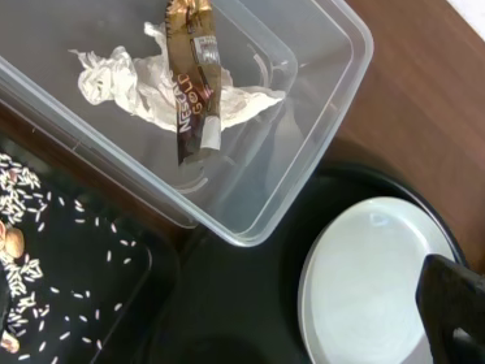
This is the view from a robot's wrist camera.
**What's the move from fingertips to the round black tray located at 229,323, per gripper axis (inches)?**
right 0.4 inches, down 8.6 inches, forward 6.6 inches

